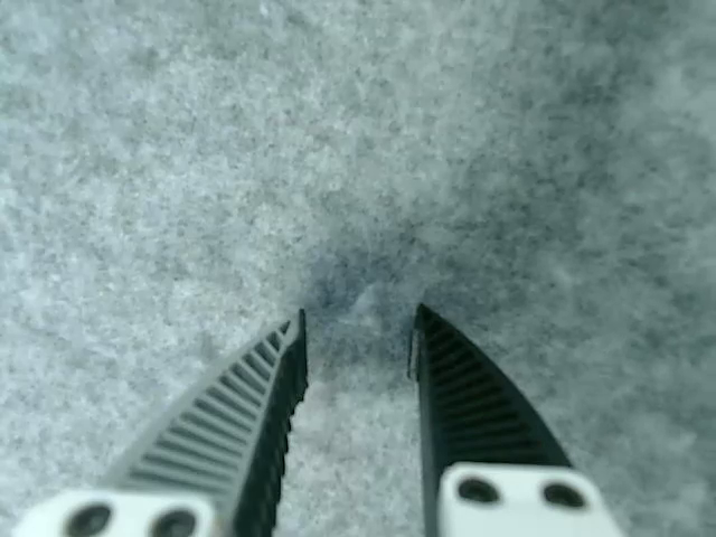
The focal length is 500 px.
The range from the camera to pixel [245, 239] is 12.2 centimeters.
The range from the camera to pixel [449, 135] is 11.2 centimeters.
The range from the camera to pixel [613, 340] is 12.0 centimeters.
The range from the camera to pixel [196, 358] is 12.9 centimeters.
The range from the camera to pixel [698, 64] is 10.4 centimeters.
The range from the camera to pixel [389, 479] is 13.4 centimeters.
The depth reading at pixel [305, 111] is 11.3 centimeters.
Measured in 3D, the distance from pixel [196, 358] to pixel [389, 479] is 6.0 centimeters.
